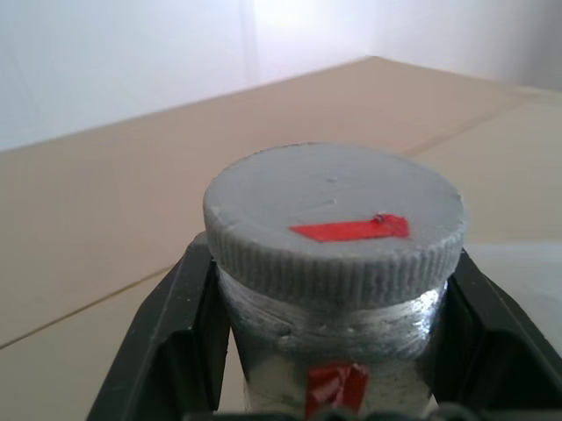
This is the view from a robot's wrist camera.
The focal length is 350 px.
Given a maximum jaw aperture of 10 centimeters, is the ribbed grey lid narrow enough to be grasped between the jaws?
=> yes
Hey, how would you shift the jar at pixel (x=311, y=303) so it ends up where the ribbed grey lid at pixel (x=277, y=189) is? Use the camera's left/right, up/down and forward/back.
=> left: 1 centimeter; up: 2 centimeters; forward: 1 centimeter
